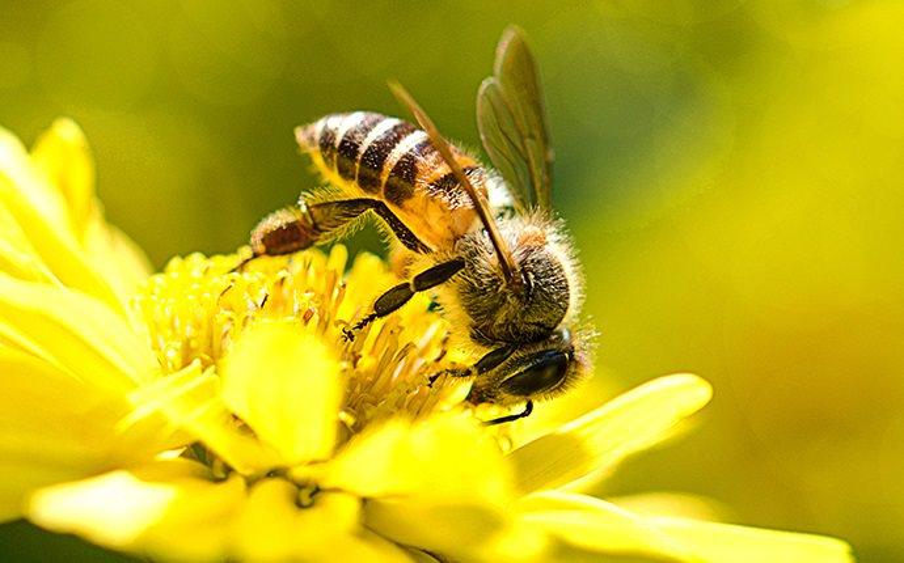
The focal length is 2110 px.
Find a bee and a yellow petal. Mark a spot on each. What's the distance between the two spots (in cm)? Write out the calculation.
Bee: pixel (457, 228), depth ≈ 6.5 cm
Yellow petal: pixel (608, 432), depth ≈ 6.3 cm
Offset across the image ≈ 0.8 cm
Depth offset = 6.5 − 6.3 = 0.2 cm
Straight-line distance = √(offset across the image² + depth offset²) = √(0.8² + 0.2²) = 0.8 cm
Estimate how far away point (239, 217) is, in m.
0.082
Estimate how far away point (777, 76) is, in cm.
8.5
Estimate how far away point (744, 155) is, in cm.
8.4
